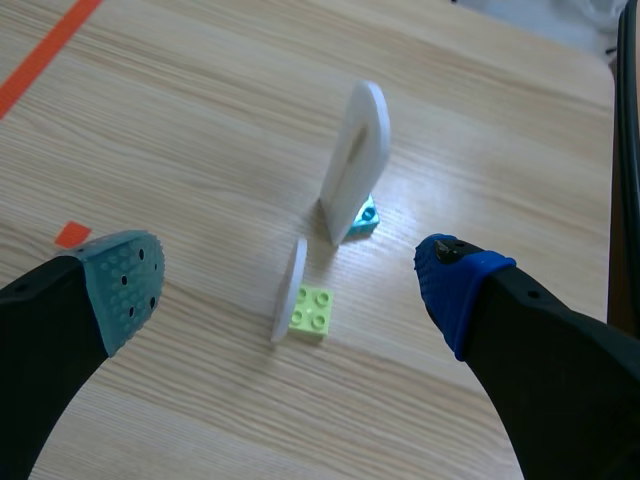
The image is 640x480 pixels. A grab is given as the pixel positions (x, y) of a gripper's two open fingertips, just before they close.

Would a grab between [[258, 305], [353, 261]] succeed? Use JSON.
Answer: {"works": false, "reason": "blocked"}

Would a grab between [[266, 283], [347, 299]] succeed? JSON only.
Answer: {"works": true}

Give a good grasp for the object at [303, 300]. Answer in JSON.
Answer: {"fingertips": [[263, 290], [346, 295]]}

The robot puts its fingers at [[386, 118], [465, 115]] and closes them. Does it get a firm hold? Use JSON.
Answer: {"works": false, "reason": "misses"}

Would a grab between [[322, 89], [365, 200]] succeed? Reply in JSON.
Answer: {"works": false, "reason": "slips"}

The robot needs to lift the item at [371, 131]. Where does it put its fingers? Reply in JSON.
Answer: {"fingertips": [[339, 86], [384, 196]]}

